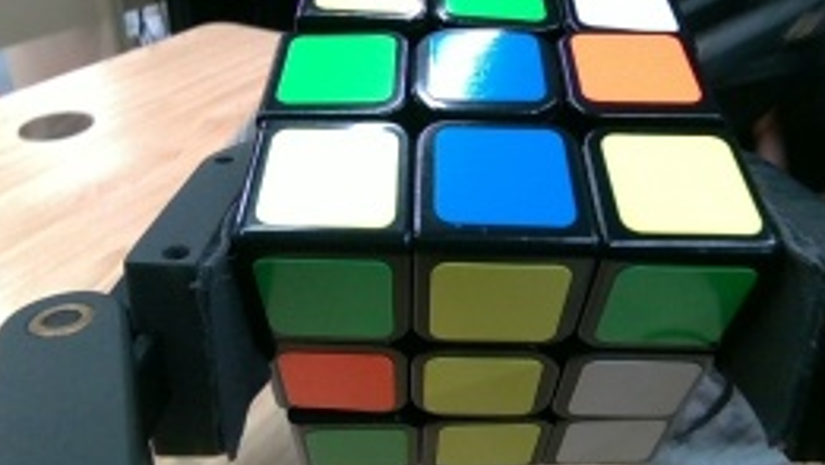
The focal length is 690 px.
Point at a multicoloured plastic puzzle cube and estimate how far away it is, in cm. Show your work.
Pixel: (507, 238)
Opposite edges: (238, 215), (763, 215)
Size in pixels = 763 − 238 = 525 px
Actual size ≈ 6.1 cm
Distance from the camera = focal length × actual size / size in pixels = 690 × 6.1 / 525 = 8.0 cm
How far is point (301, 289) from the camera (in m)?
0.081
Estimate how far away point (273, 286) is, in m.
0.081
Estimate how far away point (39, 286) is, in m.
0.321
